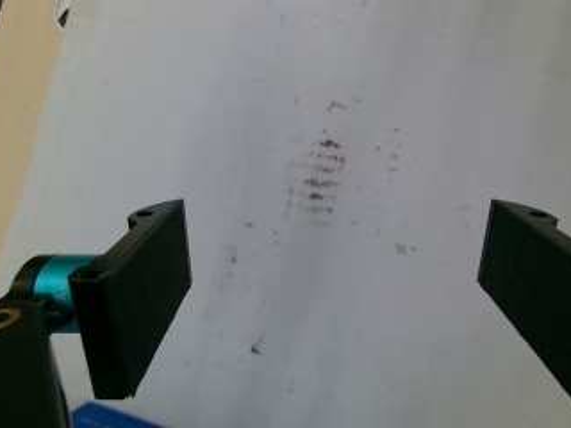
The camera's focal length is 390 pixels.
Depth order question: does the point at (x=134, y=371) come after the point at (x=115, y=193) going away from the camera? True or false? False.
Depth order question: does the point at (x=459, y=300) come after the point at (x=70, y=173) going away from the camera? True or false? False.
Checking: how far is the point at (x=82, y=407) from my camera right now? [inches] 13.0 inches.
dist the point at (x=425, y=41) to the point at (x=209, y=218)? [inches] 9.1 inches.
What depth does the camera see the point at (x=425, y=41) at? [inches] 12.4 inches.
Tell me if the point at (x=209, y=218) is nearer to the camera than 30 inches. True or false? True.
How far does the point at (x=82, y=407) sit from the point at (x=70, y=173)? [inches] 7.9 inches.
